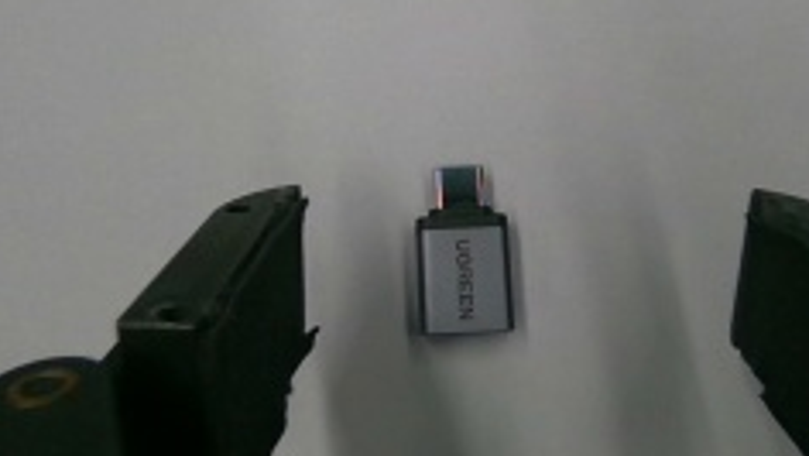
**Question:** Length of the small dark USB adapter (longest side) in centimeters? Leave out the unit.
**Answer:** 2.6

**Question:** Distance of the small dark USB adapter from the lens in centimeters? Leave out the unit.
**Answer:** 11.3

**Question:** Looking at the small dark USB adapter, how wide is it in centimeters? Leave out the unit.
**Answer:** 1.4

